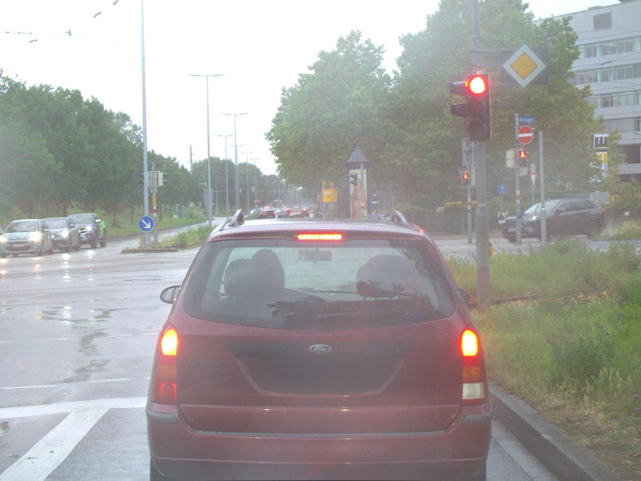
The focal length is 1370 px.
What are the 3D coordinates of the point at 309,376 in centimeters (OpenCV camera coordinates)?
(-5, 59, 606)

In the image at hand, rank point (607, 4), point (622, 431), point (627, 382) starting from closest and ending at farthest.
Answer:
point (607, 4) → point (622, 431) → point (627, 382)

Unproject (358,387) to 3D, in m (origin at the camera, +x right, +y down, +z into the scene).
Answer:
(0.17, 0.64, 6.07)

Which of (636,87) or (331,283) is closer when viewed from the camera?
(331,283)

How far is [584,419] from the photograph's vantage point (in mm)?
9010

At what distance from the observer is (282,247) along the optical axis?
624 cm

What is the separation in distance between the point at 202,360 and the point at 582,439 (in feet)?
11.0

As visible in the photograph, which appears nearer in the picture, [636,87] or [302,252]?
[302,252]

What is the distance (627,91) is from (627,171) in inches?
16.2

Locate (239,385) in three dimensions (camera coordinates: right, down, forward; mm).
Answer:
(-360, 635, 6076)

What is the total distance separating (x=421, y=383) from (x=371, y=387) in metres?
0.23

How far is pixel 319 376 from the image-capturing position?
19.9 feet

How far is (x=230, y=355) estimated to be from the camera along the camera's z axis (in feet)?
20.0

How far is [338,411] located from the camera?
6.06m

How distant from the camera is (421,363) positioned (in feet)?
20.0

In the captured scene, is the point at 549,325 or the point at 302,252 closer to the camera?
the point at 302,252

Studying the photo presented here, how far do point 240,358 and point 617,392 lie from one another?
4.04 meters

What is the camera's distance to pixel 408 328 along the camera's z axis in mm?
6058

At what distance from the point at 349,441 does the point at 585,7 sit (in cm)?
266

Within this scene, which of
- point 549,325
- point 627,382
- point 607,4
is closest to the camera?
point 607,4

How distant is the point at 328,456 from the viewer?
603 centimetres

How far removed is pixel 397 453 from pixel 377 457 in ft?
0.29

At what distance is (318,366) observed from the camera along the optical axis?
610cm
